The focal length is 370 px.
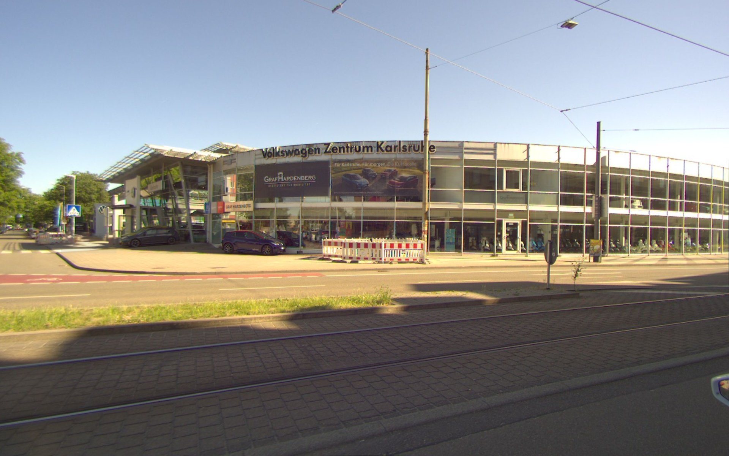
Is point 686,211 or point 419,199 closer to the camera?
point 419,199

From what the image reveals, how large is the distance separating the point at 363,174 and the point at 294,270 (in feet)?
37.5

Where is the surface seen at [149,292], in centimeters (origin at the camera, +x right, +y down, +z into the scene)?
(-510, 138, 873)

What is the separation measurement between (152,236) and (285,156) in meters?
13.6

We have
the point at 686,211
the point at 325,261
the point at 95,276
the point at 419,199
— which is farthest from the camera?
the point at 686,211

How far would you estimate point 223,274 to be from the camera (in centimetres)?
1285

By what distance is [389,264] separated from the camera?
56.3 feet

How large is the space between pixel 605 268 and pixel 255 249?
20.2 m

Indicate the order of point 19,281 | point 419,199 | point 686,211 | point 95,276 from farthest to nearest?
point 686,211, point 419,199, point 95,276, point 19,281

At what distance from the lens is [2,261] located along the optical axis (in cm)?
1661

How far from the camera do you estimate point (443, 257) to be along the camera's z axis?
20342 millimetres

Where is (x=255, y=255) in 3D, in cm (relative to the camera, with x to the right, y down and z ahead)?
(-608, 132, 2037)

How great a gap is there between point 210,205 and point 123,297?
79.2 ft

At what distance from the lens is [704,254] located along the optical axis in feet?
81.8

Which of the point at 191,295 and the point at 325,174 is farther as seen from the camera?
the point at 325,174

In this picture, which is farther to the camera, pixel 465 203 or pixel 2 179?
pixel 2 179

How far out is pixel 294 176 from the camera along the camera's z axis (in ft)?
85.0

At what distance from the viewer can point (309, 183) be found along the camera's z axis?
2554 centimetres

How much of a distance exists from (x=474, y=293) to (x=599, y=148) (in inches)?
925

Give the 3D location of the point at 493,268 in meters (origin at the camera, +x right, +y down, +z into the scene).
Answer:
(5.30, 1.54, 15.75)

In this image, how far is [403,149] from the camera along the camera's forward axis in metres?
24.3

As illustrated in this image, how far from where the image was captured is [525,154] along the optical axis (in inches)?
968

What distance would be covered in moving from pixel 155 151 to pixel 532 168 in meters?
29.2
